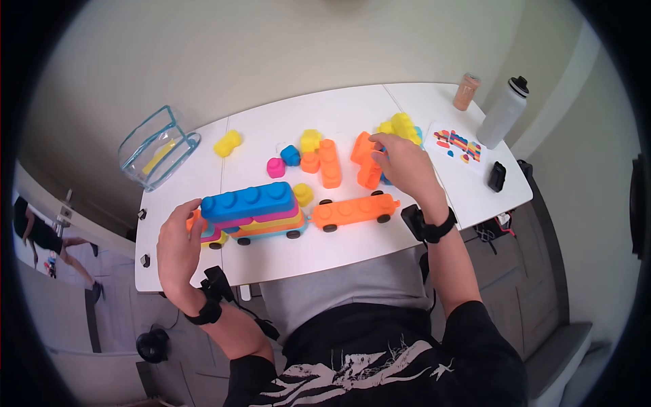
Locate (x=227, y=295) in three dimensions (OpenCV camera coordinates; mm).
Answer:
(-176, 151, 301)

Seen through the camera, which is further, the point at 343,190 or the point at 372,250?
the point at 343,190

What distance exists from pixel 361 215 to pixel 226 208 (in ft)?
0.91

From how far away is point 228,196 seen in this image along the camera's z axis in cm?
33.0

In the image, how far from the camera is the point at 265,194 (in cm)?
32.7

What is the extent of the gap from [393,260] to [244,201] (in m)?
0.40

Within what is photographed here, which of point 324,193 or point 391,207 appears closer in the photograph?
point 391,207

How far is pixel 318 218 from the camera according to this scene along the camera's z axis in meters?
0.45

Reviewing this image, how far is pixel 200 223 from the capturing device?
0.960 feet

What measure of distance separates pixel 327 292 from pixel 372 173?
300 millimetres

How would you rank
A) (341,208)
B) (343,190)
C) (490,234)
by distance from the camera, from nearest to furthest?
(341,208) < (343,190) < (490,234)

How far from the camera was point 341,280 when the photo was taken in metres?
0.49

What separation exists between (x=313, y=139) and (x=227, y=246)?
34.6cm

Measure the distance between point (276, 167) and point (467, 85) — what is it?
70.6cm

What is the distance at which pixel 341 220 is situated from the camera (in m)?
0.45

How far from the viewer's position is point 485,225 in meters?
1.07

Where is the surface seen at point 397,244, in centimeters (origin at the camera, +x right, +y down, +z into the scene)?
(15.8, 8.8, 46.7)

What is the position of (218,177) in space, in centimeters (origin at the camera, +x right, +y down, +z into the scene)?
(-32.9, -8.7, 54.8)

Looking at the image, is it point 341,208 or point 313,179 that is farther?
point 313,179

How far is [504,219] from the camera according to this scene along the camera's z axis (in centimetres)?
96.5

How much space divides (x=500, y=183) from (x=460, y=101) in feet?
1.16

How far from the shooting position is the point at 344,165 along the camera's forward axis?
53.4 cm

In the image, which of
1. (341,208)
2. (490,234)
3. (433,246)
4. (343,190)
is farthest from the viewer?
(490,234)
